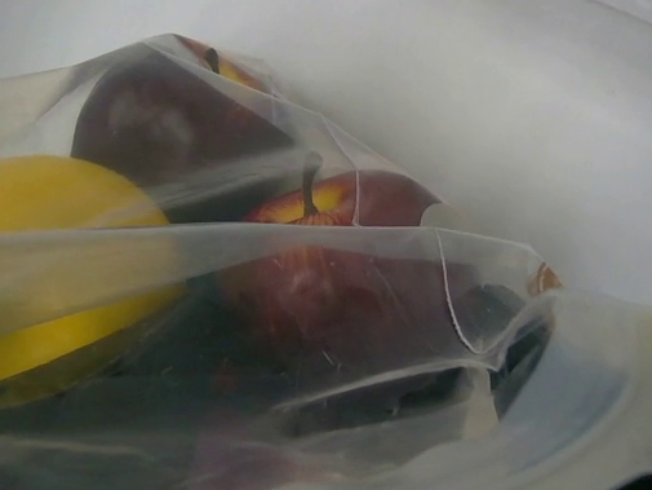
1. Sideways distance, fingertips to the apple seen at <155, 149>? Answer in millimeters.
70mm to the left to line up with the apple seen at <155, 149>.
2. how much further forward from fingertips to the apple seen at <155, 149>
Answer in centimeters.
5.5cm in the pointing direction.
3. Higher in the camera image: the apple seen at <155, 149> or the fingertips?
In the camera image, the apple seen at <155, 149> appears higher than the fingertips.
